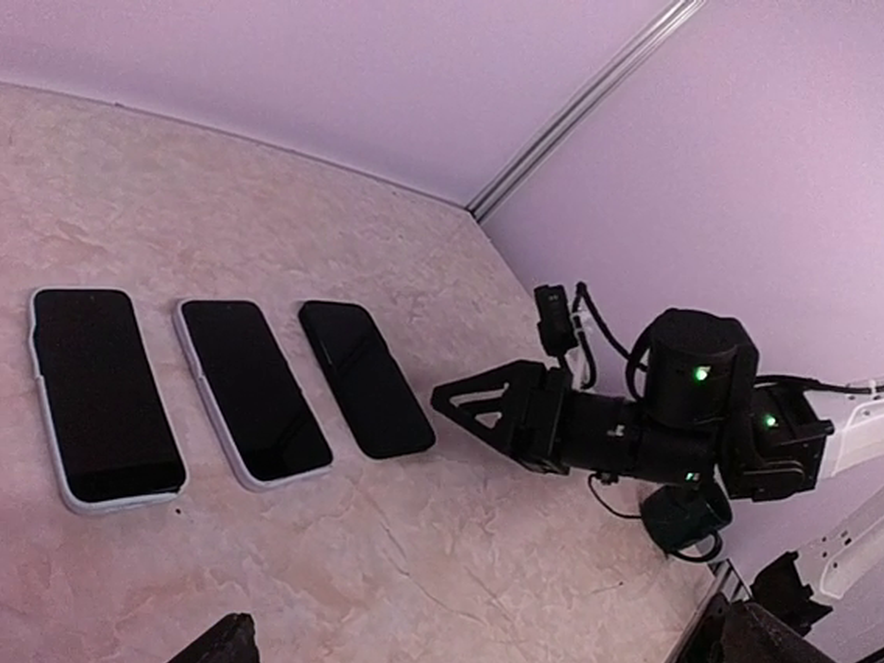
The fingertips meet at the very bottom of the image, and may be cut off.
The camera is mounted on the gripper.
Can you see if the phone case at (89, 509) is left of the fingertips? yes
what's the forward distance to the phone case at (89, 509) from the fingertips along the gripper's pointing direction The phone case at (89, 509): 0.106 meters.
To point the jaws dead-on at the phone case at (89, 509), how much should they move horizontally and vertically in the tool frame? Move the gripper 0.197 meters left and 0.070 meters down.
